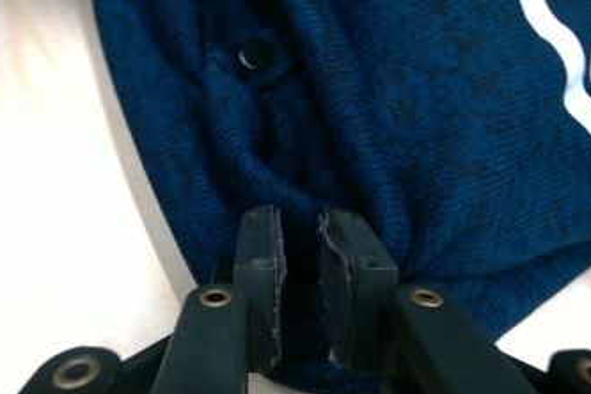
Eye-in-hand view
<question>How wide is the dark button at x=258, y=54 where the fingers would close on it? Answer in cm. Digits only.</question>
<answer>1.1</answer>
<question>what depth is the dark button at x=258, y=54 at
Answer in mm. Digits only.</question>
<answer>115</answer>
